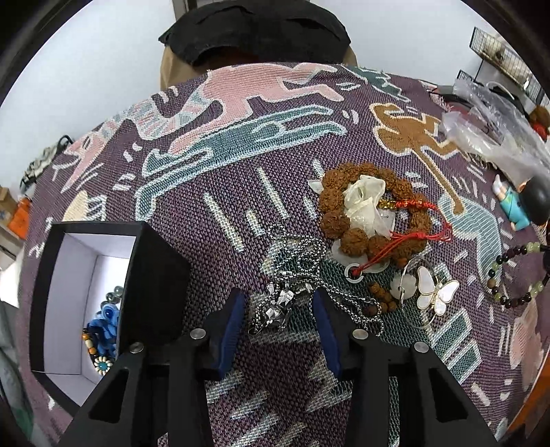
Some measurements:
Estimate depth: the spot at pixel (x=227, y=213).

15.2 centimeters, roughly.

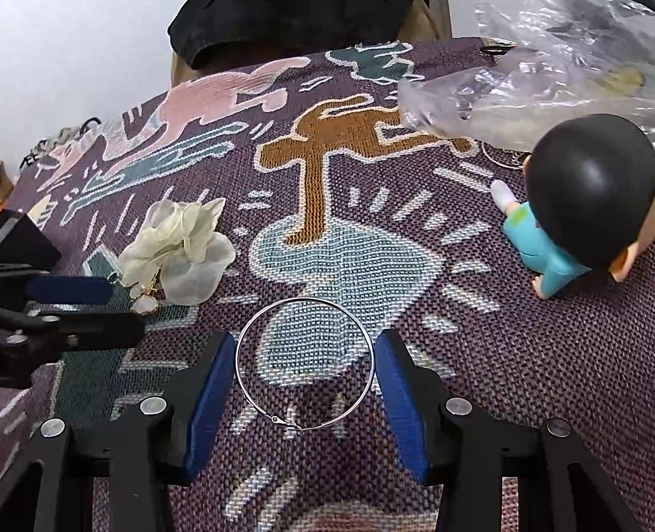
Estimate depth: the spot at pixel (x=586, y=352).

12.8 centimeters, roughly.

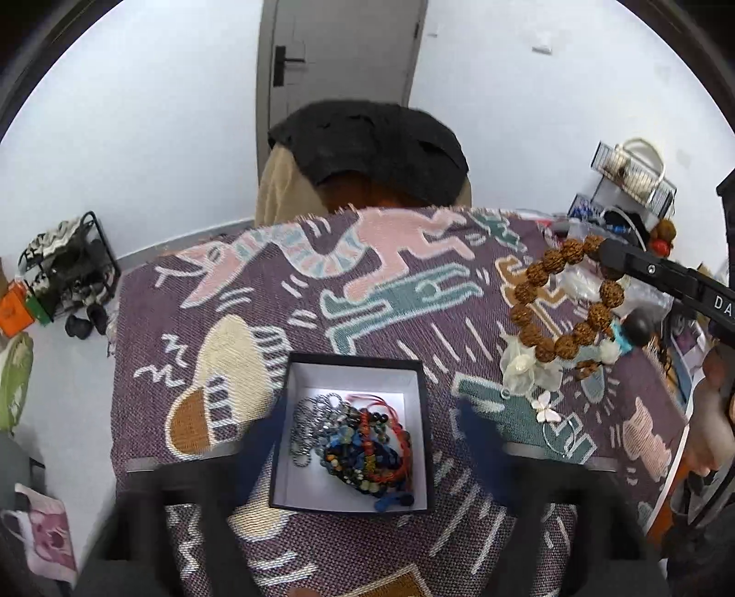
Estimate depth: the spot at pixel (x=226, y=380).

24.0 centimeters, roughly.

